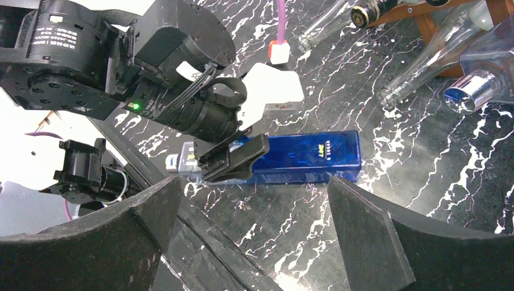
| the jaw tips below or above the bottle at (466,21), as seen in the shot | below |
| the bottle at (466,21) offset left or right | right: 27.5 cm |
